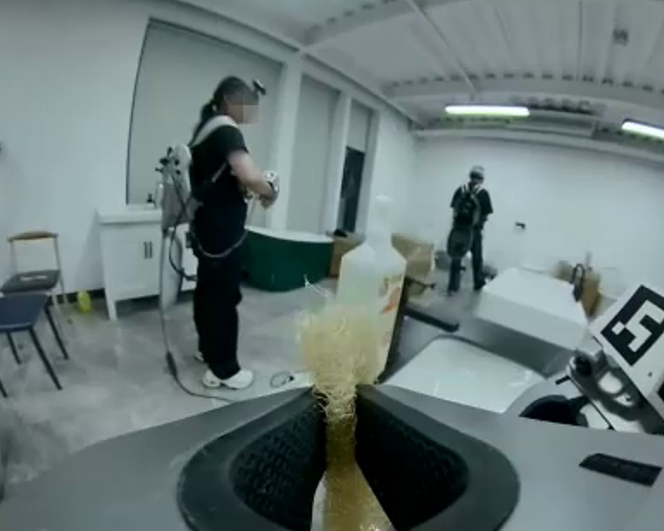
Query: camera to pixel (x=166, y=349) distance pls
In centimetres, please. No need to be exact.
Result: 149 centimetres, roughly.
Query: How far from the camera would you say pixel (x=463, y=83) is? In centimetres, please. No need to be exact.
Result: 289 centimetres, roughly.
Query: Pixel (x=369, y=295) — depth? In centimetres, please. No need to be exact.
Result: Estimated at 36 centimetres.
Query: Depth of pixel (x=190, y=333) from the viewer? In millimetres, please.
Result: Maybe 1706 millimetres.
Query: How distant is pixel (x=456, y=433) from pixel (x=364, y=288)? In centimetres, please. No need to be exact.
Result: It's about 30 centimetres.
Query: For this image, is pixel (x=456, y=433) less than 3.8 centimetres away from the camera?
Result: no
